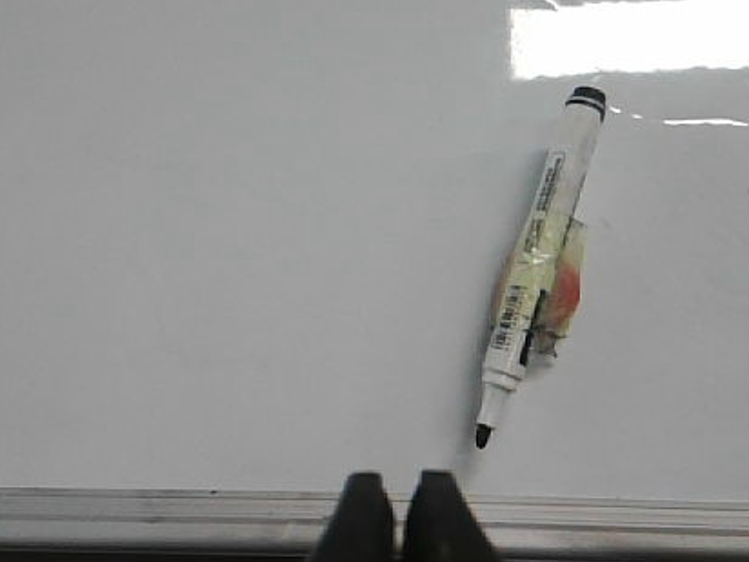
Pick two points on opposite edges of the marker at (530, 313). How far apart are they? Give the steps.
Physical size: about 13.1 cm
Opposite edges: (481, 448), (605, 110)
Apparent size = sqrt((605 - 481)^2 + (448 - 110)^2) = 360 px
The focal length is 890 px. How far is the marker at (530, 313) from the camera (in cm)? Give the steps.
Distance from the camera = focal length * physical size / apparent size = 890 * 13.1 / 360 = 32.4 cm
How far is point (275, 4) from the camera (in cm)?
37.5
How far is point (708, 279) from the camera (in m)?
0.34
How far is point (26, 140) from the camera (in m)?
0.35
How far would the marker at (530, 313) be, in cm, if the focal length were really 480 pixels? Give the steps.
Distance from the camera = focal length * physical size / apparent size = 480 * 13.1 / 360 = 17.5 cm
